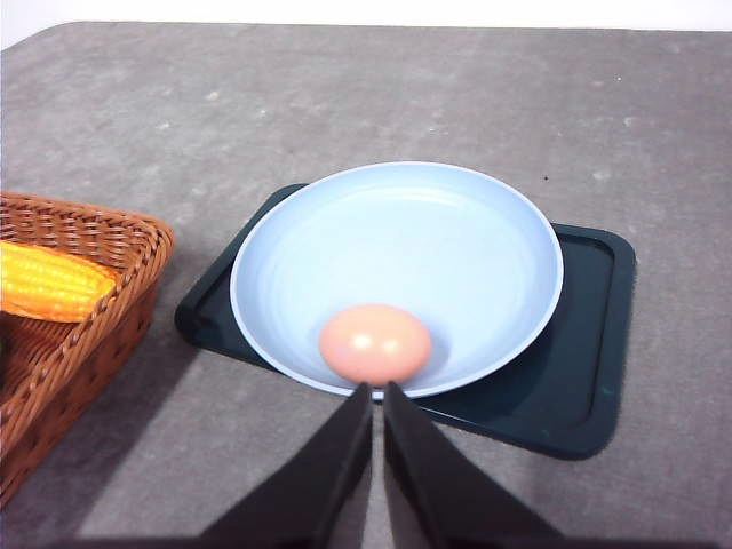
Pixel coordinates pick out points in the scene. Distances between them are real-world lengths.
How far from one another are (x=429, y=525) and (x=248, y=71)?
622mm

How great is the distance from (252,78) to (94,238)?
326 mm

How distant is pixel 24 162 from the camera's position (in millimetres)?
513

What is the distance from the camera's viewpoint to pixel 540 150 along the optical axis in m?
0.431

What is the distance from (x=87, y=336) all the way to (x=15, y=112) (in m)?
0.492

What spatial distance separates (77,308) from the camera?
305mm

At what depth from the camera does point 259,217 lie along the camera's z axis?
396mm

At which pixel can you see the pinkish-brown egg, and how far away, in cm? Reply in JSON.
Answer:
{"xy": [375, 343], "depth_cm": 25.5}

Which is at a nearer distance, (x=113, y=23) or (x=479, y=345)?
(x=479, y=345)

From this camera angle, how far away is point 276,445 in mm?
270

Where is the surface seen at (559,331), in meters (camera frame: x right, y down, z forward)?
(0.105, 0.033, 0.297)

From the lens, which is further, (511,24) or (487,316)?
(511,24)

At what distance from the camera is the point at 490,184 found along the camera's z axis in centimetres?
35.4

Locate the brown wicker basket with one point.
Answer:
(68,332)

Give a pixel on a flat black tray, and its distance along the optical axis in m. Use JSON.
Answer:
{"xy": [583, 389], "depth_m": 0.269}

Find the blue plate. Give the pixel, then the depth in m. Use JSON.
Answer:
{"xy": [435, 240], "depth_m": 0.353}

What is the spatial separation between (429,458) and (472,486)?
0.010 meters

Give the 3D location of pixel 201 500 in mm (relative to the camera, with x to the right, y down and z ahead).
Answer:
(-85, 111, 254)

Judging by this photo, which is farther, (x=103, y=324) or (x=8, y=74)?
(x=8, y=74)

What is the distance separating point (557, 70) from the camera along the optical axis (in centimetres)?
52.4

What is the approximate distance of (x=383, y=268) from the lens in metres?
0.343

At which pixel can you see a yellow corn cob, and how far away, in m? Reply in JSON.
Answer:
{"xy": [52, 281], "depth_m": 0.307}
